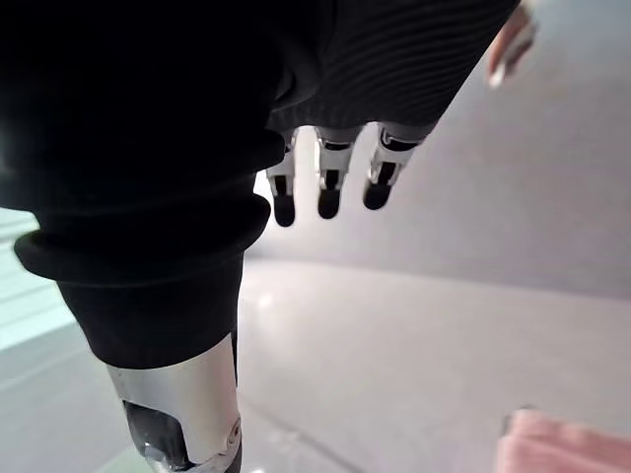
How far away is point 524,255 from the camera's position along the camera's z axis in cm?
83.3

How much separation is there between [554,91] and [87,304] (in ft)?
3.114

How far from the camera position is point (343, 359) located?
810 millimetres

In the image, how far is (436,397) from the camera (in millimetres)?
660

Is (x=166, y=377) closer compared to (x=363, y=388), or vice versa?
(x=166, y=377)

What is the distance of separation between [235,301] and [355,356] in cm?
77.9

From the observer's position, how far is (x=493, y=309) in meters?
0.822

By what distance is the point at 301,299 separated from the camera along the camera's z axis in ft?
3.581

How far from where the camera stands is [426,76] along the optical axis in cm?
8.1

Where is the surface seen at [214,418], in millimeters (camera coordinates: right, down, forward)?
(-35, 64, 112)

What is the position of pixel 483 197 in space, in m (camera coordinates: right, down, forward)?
(0.500, -0.139, 0.858)

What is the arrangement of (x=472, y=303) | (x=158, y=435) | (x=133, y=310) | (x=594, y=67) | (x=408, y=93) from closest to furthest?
(x=133, y=310) < (x=408, y=93) < (x=158, y=435) < (x=594, y=67) < (x=472, y=303)

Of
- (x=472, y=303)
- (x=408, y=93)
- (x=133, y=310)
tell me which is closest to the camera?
(x=133, y=310)

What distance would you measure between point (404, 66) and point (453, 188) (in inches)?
36.73

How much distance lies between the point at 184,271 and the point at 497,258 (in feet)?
3.284

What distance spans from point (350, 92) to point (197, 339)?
79 mm

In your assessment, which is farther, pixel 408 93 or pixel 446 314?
pixel 446 314

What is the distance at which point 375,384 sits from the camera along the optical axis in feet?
2.380

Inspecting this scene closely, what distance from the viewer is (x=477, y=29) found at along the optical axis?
7.0cm

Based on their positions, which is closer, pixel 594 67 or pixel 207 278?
pixel 207 278

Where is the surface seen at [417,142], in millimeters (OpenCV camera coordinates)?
(50, -48, 138)

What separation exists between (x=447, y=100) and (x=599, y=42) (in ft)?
2.796

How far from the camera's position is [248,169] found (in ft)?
0.201
